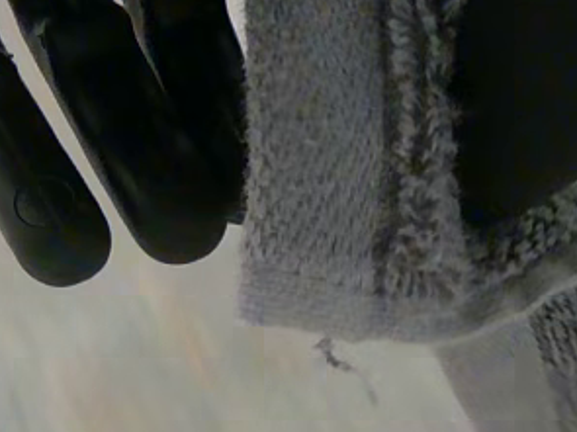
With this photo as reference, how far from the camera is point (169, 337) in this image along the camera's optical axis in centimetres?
57.3

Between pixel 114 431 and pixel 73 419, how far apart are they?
0.034 metres

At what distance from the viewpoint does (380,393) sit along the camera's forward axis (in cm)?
55.1

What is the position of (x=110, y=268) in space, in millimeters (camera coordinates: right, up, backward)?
(-138, -41, -589)

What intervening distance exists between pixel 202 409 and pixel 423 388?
0.162 m

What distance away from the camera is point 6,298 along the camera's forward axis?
1.940 feet

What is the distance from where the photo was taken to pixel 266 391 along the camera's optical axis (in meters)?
0.558

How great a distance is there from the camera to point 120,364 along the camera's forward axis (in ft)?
1.877

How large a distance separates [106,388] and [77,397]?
0.024 metres

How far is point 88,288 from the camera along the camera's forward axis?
0.587 m

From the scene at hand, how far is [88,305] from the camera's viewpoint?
1.916 feet

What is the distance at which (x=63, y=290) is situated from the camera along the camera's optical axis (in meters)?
0.588

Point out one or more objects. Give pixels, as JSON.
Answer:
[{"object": "grey towel", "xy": [323, 128]}]

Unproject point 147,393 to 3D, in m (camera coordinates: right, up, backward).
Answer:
(-0.106, -0.134, -0.566)
